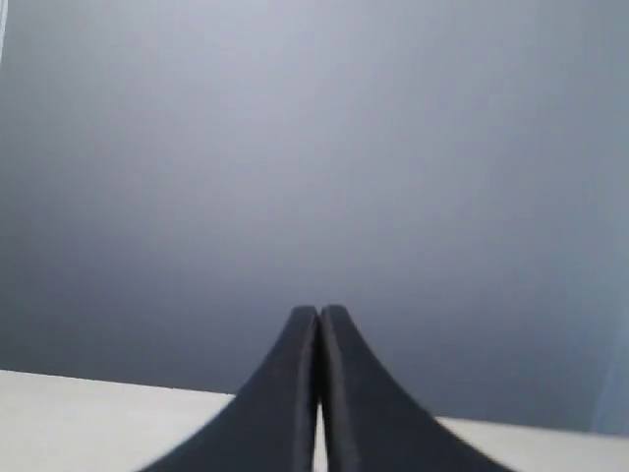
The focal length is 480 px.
Operator: If I drew a straight line from point (559, 19) to point (208, 186), how long would it be in centimeters? Tell me briefly.
Robot: 85.0 cm
Operator: For this image, is point (384, 234) less than 60 cm away from the camera? Write 1 for yes and 0 for no.
Robot: 0
Operator: What's the depth of point (559, 19) in this frame in centimeters? Tell me briefly.
Robot: 107.6 cm from the camera.
Operator: distance camera point (208, 186)
(in centimeters) Tell me briefly.
Robot: Maybe 102.3 cm.
Operator: How far from the camera would you say point (517, 102) is in centimeters? Answer in a sentence.
Robot: Point (517, 102) sits about 108.2 cm away.
Operator: Check whether the distance from the camera to point (131, 311) exceeds 160 cm. Write 1 for yes and 0 for no.
Robot: 0
Operator: How far is point (398, 79) from where the picture was taken in centimeters? Tell me briefly.
Robot: Depth: 105.3 cm.
Operator: What's the length of the vector from point (131, 311) to point (398, 79) in centimeters? Answer in a sentence.
Robot: They're about 75.5 cm apart.
